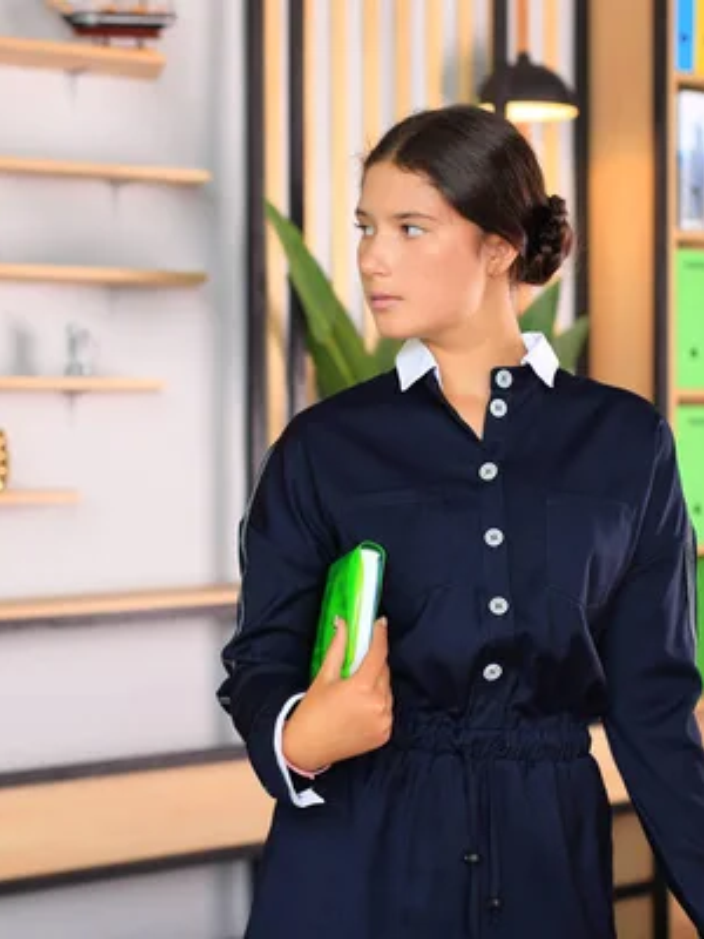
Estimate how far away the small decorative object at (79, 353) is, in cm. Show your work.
Opposite edges: (77, 324), (77, 376)
True size: about 10.1 cm
Size in the image = 376 - 324 = 52 px
Focal length: about 2000 px
Depth = focal length * true size / size in the image = 2000 * 10.1 / 52 = 388.5 cm
